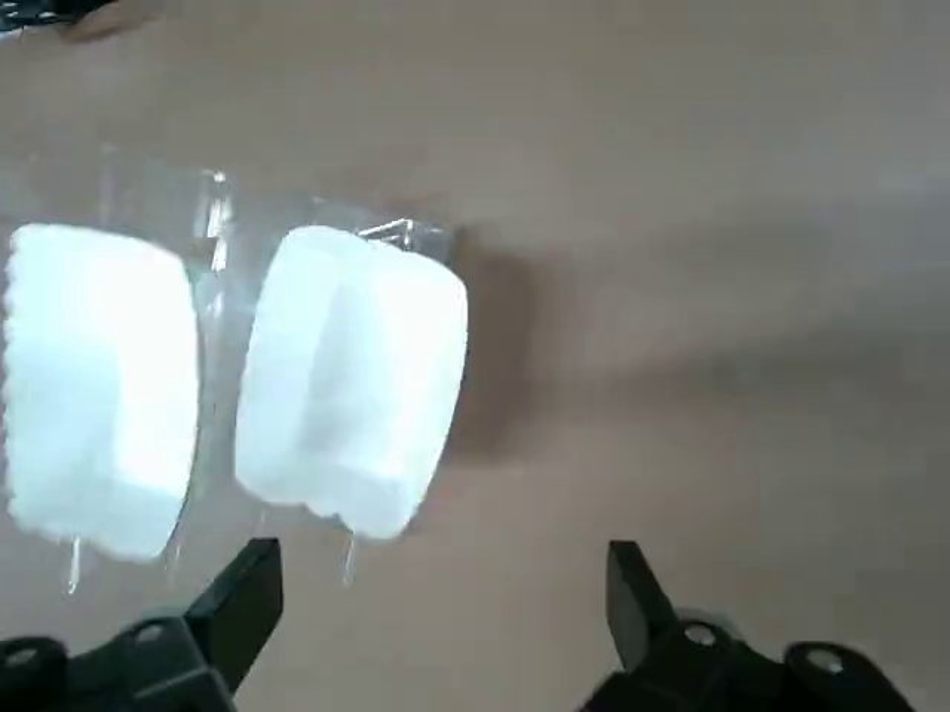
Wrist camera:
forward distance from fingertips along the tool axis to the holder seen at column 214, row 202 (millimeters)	285
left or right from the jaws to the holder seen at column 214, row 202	left
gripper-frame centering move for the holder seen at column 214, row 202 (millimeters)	192 left / 136 up
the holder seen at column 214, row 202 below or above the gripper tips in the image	above
